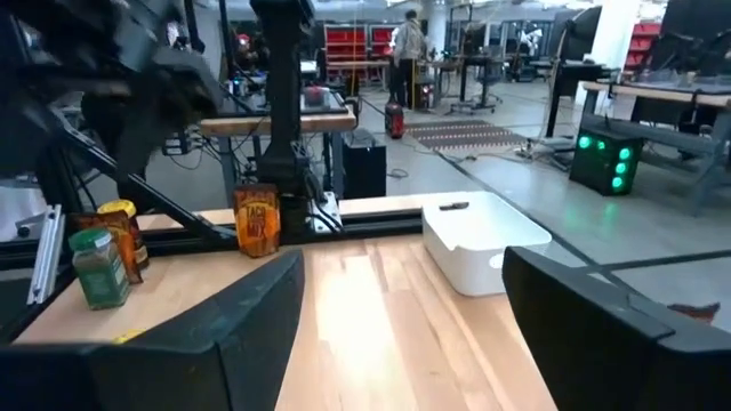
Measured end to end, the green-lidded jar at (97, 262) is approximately 0.113 meters.
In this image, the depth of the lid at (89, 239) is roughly 0.484 meters.
